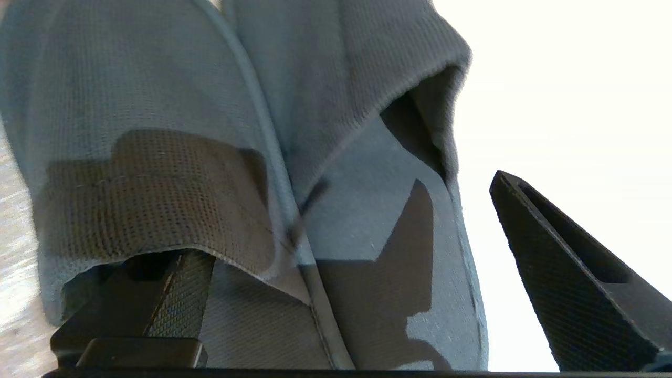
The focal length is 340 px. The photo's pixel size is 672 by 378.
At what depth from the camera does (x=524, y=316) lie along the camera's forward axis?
169 mm

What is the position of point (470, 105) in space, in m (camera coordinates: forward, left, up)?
(0.171, -0.068, 0.042)

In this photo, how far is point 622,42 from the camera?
0.621ft

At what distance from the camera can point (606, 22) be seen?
0.188m

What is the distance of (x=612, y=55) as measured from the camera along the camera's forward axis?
18.7 centimetres

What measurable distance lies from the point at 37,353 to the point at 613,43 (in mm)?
314

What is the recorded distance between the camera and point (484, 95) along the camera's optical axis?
172 millimetres

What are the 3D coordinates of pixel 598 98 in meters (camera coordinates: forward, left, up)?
(0.183, -0.144, 0.050)

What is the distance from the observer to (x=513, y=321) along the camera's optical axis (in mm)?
168

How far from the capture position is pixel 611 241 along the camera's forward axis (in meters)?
0.180

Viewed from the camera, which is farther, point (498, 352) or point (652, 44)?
point (652, 44)

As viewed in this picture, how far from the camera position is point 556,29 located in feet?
0.597

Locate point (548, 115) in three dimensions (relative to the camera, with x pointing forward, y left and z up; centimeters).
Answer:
(17.7, -11.2, 3.9)

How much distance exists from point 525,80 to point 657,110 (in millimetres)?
85

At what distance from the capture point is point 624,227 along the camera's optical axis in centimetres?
18.1

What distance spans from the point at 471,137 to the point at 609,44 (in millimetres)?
103

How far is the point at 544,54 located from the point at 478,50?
0.039 meters

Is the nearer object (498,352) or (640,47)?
(498,352)

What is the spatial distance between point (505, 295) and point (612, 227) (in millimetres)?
73

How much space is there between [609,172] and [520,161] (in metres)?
0.055
